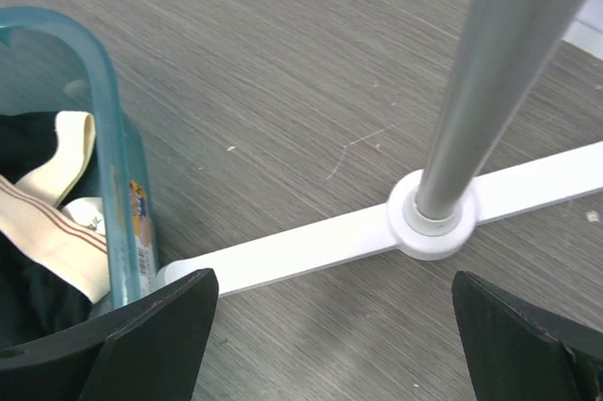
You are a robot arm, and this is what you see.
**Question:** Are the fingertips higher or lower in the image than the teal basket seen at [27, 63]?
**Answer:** Lower

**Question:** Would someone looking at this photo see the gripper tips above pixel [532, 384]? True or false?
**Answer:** True

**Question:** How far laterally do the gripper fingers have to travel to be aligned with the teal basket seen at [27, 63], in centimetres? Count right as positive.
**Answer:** -21.4

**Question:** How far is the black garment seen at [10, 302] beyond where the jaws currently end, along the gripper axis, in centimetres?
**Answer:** 3.6

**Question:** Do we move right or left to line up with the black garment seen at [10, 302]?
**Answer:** left

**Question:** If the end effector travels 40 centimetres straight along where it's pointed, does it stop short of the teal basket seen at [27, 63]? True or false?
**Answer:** False

